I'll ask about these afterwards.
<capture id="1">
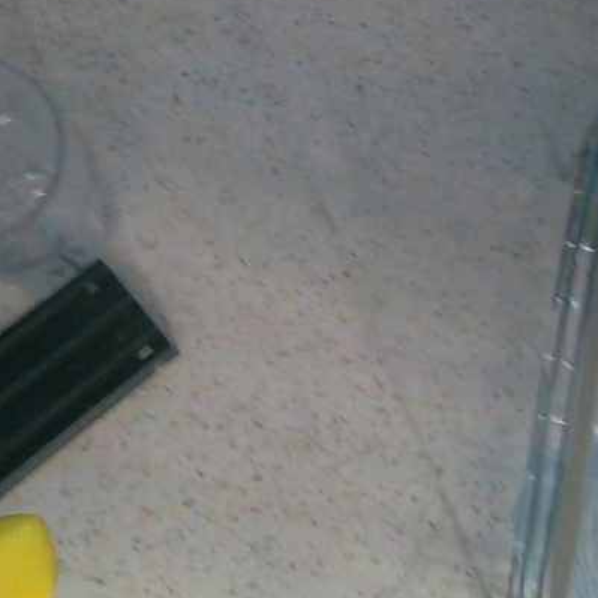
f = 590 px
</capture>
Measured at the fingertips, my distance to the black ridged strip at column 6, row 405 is 23.7 cm.
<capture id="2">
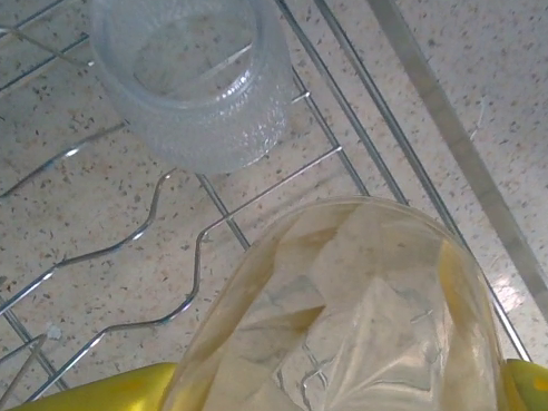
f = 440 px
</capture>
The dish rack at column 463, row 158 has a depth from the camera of 24.3 cm.
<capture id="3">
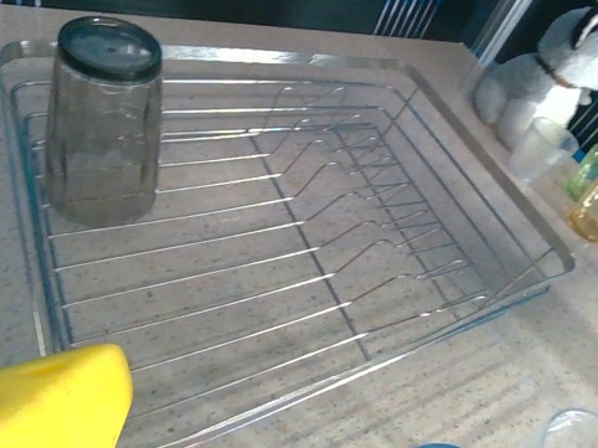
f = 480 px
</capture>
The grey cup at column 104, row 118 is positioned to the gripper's left.
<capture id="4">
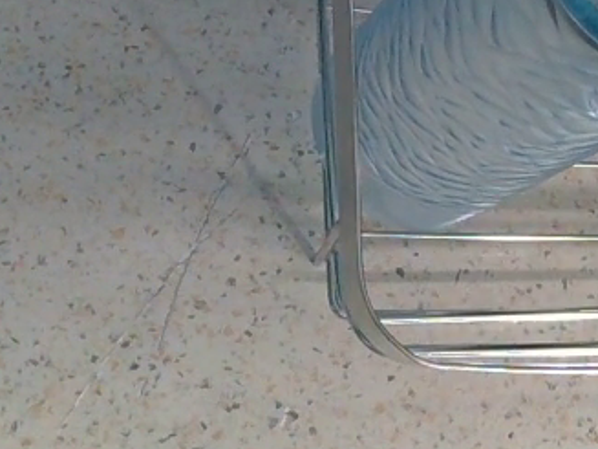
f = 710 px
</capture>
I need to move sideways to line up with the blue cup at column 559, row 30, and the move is 4.8 cm right.
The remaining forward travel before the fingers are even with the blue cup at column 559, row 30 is 6.7 cm.
